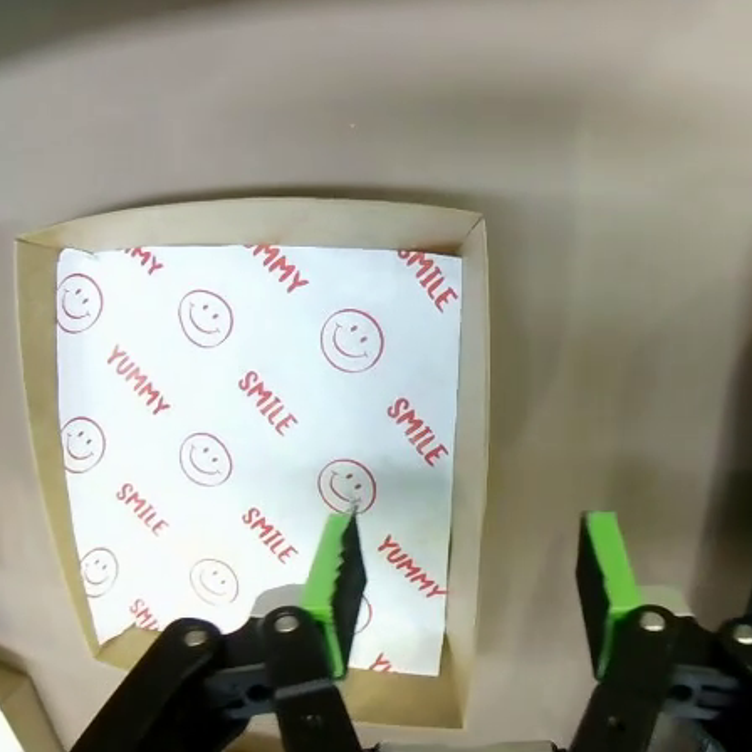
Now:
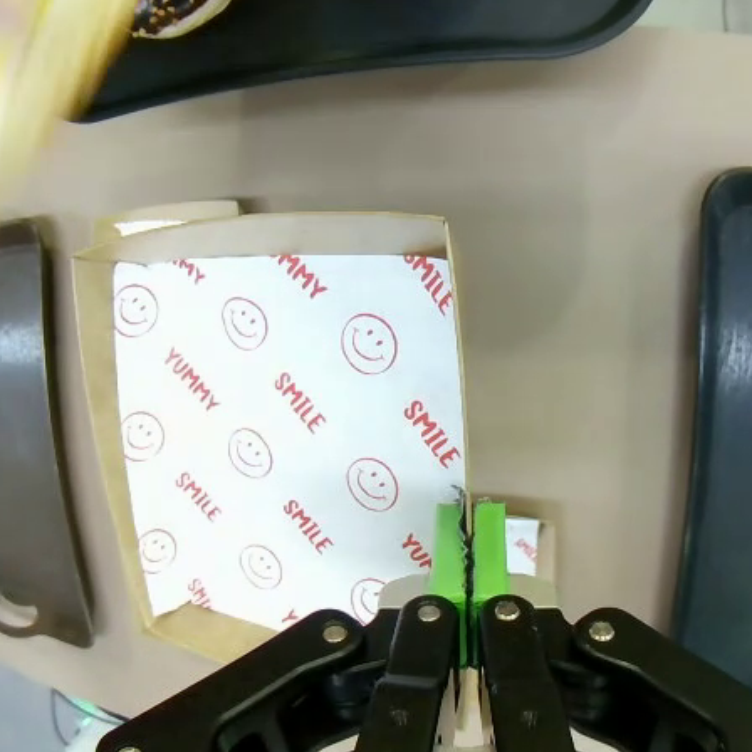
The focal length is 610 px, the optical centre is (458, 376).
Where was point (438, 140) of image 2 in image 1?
[211, 94]
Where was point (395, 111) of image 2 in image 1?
[138, 41]
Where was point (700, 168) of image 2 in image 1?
out of view
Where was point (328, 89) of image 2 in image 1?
[41, 15]
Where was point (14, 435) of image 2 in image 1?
out of view
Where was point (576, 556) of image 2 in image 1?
out of view
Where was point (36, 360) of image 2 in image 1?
out of view
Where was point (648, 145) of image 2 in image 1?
[689, 111]
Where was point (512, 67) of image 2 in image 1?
out of view
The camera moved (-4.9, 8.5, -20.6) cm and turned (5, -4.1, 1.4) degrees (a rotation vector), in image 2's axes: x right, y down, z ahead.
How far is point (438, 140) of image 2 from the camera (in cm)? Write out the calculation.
Same point in image 1: (211, 94)
Lens distortion: too large to triangulate
Depth by eye ≈ 36.9 cm
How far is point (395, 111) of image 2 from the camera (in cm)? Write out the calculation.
Same point in image 1: (138, 41)
Lens distortion: too large to triangulate
Depth by eye ≈ 37.1 cm
